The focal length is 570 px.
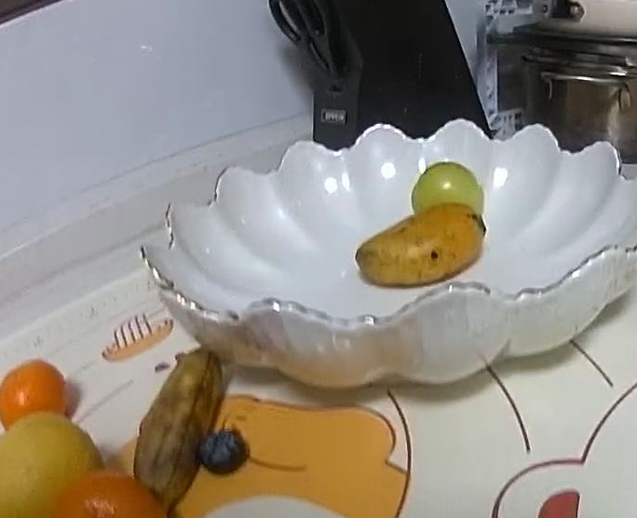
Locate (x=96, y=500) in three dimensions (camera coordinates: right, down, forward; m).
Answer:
(-0.084, 0.078, 0.182)

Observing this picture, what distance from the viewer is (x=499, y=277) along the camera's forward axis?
1.088ft

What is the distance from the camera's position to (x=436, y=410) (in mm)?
244

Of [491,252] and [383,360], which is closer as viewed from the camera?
[383,360]

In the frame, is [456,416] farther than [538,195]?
No

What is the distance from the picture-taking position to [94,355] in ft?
1.19

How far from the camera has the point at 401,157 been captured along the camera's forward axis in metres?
0.43

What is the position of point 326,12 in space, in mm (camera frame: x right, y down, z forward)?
(-6, -211, 462)

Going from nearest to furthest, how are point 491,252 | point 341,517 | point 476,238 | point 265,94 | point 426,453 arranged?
1. point 341,517
2. point 426,453
3. point 476,238
4. point 491,252
5. point 265,94

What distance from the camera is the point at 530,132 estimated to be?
0.39 m

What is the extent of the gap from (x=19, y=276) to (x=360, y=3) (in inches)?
15.02

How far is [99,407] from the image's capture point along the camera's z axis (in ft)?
1.00

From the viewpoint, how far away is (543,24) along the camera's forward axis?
55.0 cm

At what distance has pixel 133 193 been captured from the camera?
0.54m

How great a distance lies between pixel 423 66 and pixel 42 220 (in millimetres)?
376

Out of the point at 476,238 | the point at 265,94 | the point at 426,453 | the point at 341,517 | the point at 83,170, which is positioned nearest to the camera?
the point at 341,517

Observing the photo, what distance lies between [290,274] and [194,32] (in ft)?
0.99

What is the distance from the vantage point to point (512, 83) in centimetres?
62.9

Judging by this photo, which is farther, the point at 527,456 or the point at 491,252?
the point at 491,252

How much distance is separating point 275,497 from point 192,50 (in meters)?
0.45

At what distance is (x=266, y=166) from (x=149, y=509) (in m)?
0.44

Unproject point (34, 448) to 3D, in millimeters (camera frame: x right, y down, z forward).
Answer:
(-118, 64, 203)

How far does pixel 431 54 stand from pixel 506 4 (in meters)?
0.17
